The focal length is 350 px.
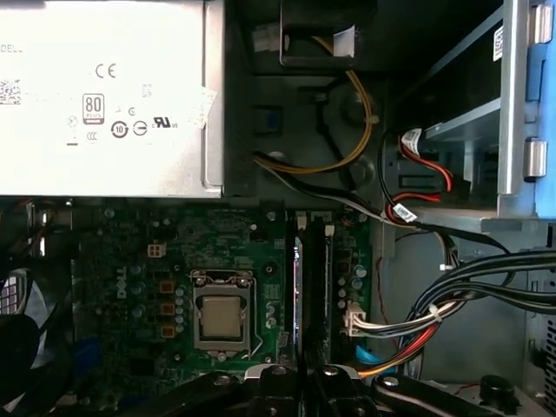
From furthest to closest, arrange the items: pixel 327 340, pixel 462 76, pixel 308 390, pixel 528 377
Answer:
pixel 528 377 → pixel 327 340 → pixel 462 76 → pixel 308 390

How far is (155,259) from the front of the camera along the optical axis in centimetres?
27.9

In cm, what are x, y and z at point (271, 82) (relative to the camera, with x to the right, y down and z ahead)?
(-0.4, -10.7, 28.2)

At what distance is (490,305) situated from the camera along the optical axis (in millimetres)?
297

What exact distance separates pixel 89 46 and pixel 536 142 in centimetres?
17.3

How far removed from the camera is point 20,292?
0.202 meters

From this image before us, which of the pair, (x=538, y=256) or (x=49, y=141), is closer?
(x=49, y=141)

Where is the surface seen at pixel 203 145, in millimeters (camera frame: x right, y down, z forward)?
(-28, -26, 133)

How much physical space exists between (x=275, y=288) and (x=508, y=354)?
21.4 cm

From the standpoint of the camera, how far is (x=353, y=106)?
0.280 metres

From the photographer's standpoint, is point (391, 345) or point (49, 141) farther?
point (391, 345)

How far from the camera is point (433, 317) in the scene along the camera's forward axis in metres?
0.221

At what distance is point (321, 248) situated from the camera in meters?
0.264

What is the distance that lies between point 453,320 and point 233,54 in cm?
28.1

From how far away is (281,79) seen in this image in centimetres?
28.1

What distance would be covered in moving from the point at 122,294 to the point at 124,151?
18.6 cm

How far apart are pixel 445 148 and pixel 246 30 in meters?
0.165

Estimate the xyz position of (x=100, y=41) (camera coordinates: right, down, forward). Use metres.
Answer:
(-0.068, -0.067, 0.132)

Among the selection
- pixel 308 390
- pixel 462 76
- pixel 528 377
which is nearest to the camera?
pixel 308 390

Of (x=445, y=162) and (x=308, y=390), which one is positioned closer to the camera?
(x=308, y=390)

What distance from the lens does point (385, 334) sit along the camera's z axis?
233mm

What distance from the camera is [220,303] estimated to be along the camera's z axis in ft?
0.897

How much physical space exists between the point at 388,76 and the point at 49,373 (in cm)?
31.8
